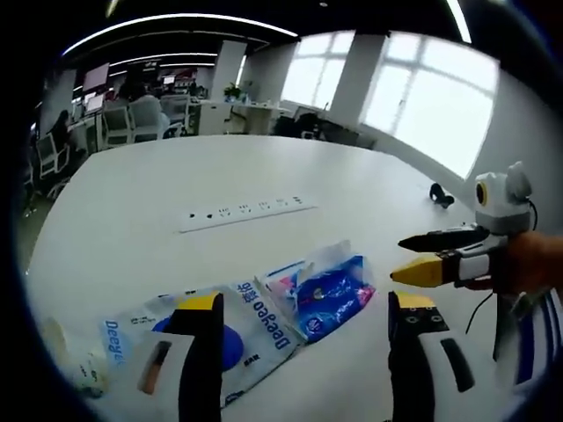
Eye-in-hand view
distance from camera to the blue circle at (230, 327)? The distance from the camera to the blue circle at (230, 327) is 16 centimeters.
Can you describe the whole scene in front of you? You are looking over a large white table in an office, with plastic packets near your gripper and a power strip lying farther back. Another gripper reaches in from the right. Behind the table there are chairs, desks, a plant and bright windows.
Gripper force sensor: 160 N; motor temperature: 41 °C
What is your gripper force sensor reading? 160 N
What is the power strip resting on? The power strip is resting on the big table.
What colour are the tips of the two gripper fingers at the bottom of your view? Yellow
